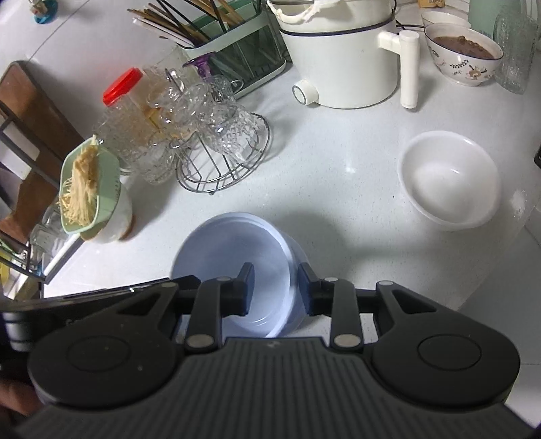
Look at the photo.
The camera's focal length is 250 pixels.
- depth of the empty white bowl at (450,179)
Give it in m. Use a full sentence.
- From the lens, the empty white bowl at (450,179) is about 0.242 meters away.
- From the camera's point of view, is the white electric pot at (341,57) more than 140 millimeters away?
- yes
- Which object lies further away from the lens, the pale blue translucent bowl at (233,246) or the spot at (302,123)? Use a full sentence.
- Of the pale blue translucent bowl at (233,246) and the spot at (302,123), the one sitting further away is the spot at (302,123).
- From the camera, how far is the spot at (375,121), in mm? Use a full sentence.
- The spot at (375,121) is at a depth of 321 millimeters.
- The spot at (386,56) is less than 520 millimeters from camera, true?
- yes
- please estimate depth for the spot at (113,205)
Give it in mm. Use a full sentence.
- In this image, the depth of the spot at (113,205) is roughly 313 millimeters.
